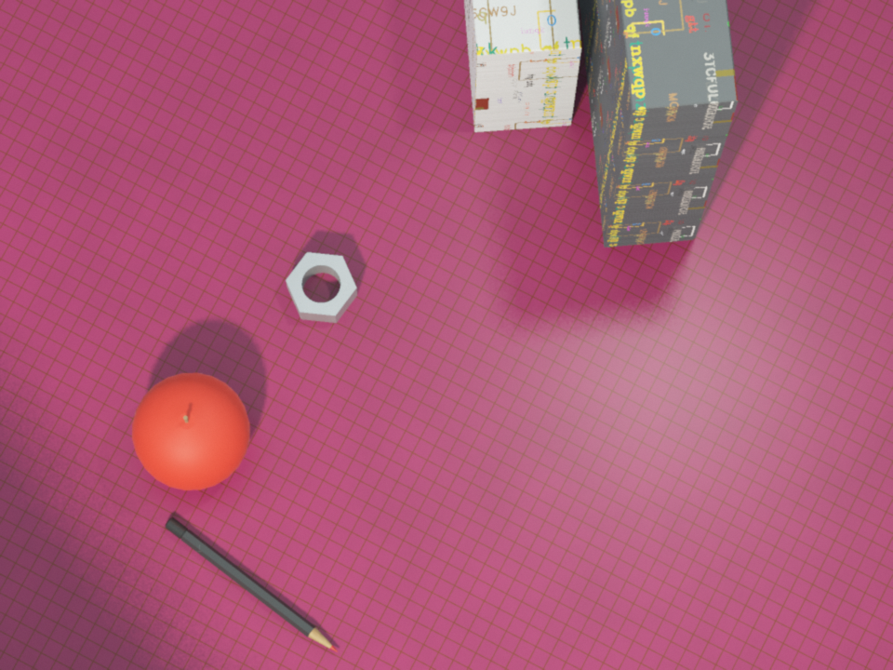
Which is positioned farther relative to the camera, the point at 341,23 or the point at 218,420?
the point at 341,23

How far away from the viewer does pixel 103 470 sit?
194.3 cm

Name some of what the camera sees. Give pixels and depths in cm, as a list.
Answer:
- pencil (246, 582): 192.0 cm

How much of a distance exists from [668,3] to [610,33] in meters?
0.089

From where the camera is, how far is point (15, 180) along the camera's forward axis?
78.13 inches

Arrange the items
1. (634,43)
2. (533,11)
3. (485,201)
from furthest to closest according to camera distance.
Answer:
(485,201)
(533,11)
(634,43)

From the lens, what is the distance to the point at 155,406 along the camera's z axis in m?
1.890

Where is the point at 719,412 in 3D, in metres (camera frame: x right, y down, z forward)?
(0.171, 0.049, 1.951)

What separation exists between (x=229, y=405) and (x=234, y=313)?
0.090 meters

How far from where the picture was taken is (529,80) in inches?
74.49

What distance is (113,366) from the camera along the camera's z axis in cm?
195.8

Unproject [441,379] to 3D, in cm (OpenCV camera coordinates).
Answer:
(-0.3, 2.8, 195.6)

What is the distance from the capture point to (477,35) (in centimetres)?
183.8

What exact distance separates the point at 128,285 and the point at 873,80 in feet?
1.616

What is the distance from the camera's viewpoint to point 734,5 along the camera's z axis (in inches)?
79.15

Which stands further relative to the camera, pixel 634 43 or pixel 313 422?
pixel 313 422

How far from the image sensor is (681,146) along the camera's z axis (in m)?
1.762

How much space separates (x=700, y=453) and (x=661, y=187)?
0.193m
